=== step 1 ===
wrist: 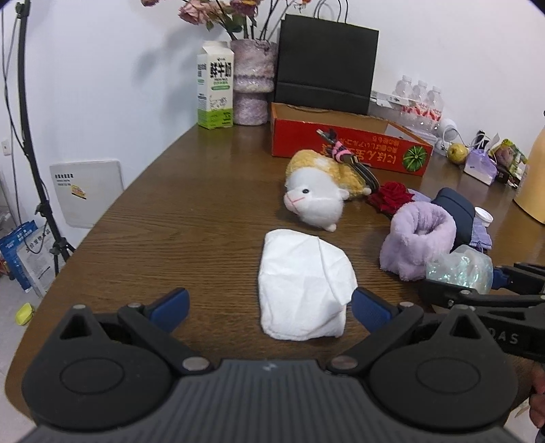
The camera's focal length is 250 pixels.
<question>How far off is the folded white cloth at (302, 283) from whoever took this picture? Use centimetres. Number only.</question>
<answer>19.0</answer>
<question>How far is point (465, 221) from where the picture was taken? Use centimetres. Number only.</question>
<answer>26.0</answer>
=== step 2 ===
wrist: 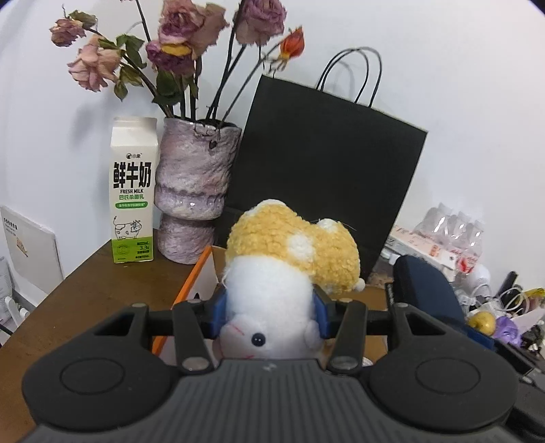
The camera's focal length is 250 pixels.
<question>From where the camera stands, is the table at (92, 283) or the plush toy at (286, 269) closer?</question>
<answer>plush toy</answer>
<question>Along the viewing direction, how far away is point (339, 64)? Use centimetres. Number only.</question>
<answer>36.9</answer>
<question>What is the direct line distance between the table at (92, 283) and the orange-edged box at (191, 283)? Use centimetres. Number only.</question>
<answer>18.0</answer>
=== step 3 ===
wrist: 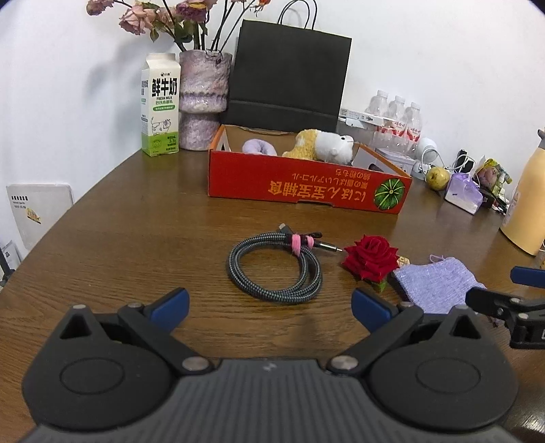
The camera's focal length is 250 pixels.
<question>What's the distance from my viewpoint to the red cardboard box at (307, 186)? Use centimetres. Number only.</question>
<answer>36.4</answer>
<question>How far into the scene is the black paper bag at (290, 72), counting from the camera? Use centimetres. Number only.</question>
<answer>48.6</answer>
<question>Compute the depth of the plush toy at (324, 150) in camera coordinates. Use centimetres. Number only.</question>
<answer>41.7</answer>
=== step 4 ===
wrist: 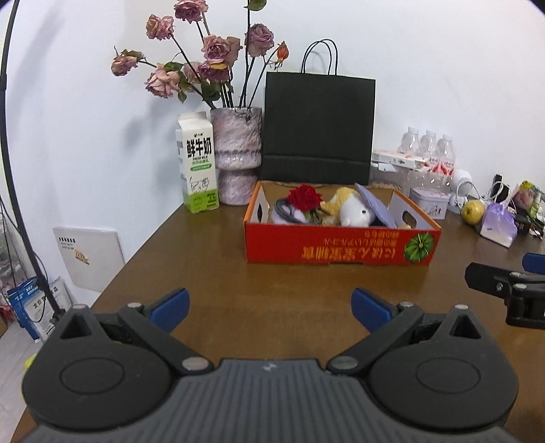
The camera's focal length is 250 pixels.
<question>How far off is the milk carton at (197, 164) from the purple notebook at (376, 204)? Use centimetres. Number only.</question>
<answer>38.6</answer>
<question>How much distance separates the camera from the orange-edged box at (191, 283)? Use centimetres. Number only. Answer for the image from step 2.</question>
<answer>28.4</answer>
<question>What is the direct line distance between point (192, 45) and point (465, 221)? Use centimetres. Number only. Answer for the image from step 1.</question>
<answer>80.4</answer>
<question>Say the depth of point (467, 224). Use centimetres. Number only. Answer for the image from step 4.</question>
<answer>54.6</answer>
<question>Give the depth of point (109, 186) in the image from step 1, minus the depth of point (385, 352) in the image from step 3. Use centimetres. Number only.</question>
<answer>79.7</answer>
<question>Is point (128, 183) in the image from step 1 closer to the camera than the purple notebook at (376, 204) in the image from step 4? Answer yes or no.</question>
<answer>No</answer>
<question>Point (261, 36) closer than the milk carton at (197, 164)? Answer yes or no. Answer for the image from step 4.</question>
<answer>Yes</answer>
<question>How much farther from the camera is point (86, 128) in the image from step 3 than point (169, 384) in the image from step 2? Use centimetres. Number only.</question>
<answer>53.9</answer>
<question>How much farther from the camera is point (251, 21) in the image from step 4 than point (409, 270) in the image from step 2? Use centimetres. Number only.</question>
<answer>34.8</answer>
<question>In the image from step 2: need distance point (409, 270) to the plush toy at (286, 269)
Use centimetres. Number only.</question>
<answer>10.2</answer>
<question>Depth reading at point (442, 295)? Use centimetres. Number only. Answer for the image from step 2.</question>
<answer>14.9</answer>
